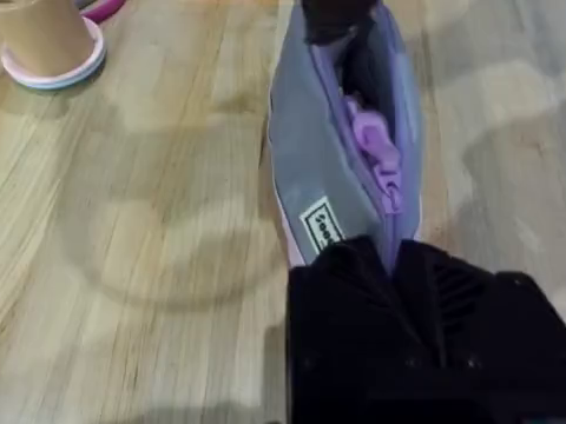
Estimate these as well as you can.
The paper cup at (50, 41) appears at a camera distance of 312 millimeters.
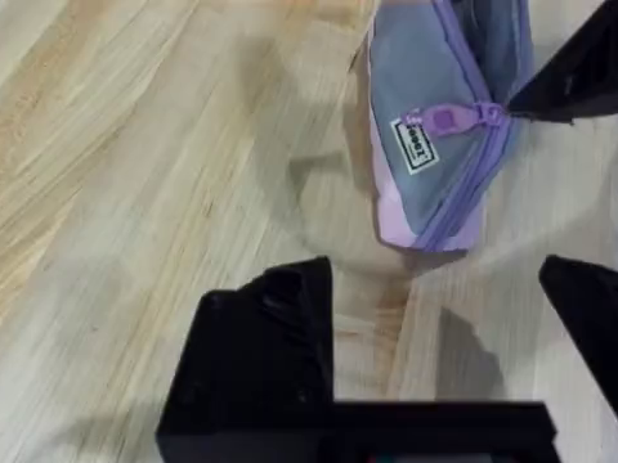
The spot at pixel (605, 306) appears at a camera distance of 130 millimeters.
